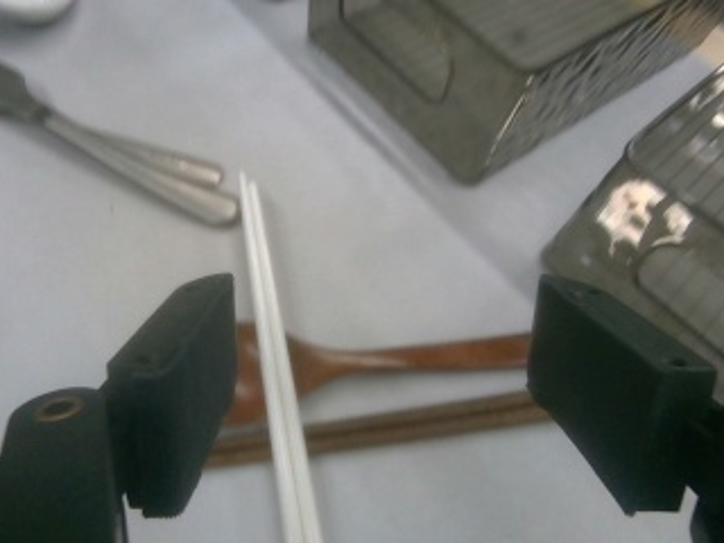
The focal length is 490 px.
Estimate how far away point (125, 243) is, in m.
0.227
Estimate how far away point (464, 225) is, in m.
0.255
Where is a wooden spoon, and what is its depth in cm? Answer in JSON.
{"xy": [324, 365], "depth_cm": 19.8}
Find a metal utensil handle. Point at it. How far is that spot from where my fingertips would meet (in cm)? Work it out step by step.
Where the fingertips would meet: pixel (377, 300), depth ~ 11.2 cm
Metal utensil handle: pixel (204, 202), depth ~ 23.8 cm
Forward = object depth - fingertip depth = 23.8 - 11.2 = 12.6 cm
Right of the fingertips ~ -7.4 cm
Down from the fingertips ~ -4.0 cm
Straight-line distance = sqrt(forward**2 + right**2 + down**2) = sqrt(12.6**2 + (-7.4)**2 + (-4.0)**2) = 15.1 cm
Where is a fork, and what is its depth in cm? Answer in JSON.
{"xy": [182, 177], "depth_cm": 24.5}
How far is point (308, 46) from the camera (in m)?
0.309
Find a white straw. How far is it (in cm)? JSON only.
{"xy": [290, 458], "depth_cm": 18.7}
